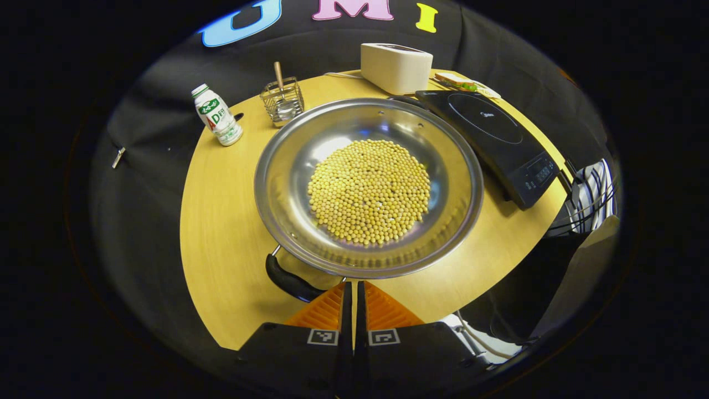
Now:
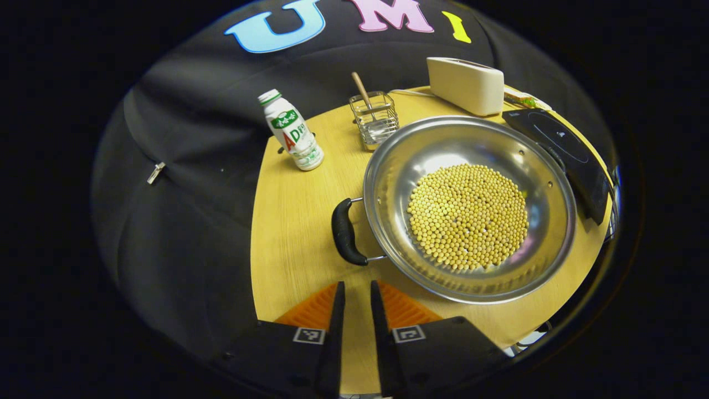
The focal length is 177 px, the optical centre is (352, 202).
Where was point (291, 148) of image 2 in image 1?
[213, 128]
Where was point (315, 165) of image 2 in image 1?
[233, 141]
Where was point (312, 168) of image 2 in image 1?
[231, 143]
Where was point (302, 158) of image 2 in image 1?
[222, 136]
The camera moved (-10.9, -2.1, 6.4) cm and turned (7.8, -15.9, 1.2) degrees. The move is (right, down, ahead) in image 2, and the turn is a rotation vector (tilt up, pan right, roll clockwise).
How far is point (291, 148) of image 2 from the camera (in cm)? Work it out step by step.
In image 1: (213, 128)
Lens distortion: too large to triangulate
Estimated depth ≈ 30.3 cm
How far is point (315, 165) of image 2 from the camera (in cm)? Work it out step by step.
In image 1: (233, 141)
Lens distortion: too large to triangulate
Estimated depth ≈ 35.2 cm
